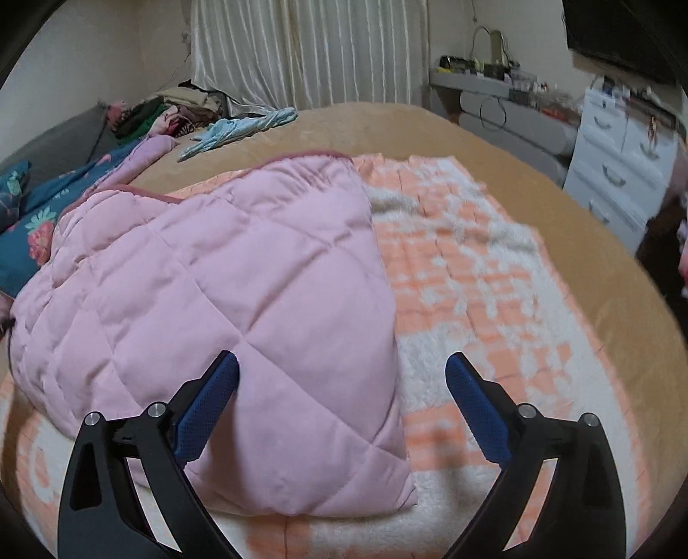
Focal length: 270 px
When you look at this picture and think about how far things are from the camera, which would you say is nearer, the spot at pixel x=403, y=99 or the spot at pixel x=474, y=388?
The spot at pixel x=474, y=388
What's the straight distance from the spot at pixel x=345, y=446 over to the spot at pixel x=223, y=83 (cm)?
About 282 cm
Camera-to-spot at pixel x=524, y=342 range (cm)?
About 19 cm
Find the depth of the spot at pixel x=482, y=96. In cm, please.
About 129 cm
